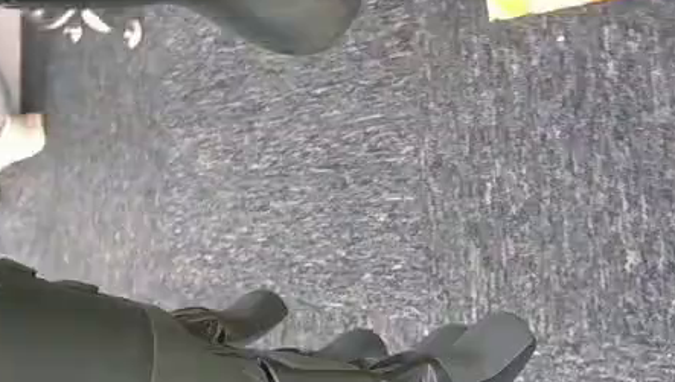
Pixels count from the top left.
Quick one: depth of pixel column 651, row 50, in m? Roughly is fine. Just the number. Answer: 0.49
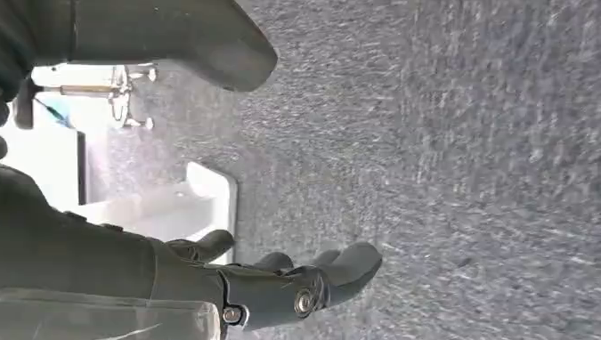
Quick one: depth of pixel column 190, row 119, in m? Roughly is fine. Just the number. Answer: 1.05
